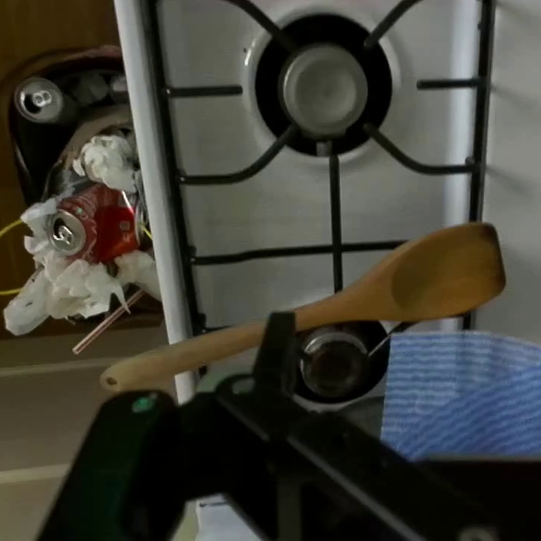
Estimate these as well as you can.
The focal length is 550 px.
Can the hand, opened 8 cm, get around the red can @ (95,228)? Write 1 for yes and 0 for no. 0
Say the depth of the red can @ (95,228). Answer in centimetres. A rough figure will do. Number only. 65
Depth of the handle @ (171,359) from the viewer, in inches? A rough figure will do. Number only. 16
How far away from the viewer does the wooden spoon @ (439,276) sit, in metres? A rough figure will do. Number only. 0.41
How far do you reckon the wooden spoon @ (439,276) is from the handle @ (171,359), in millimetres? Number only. 205
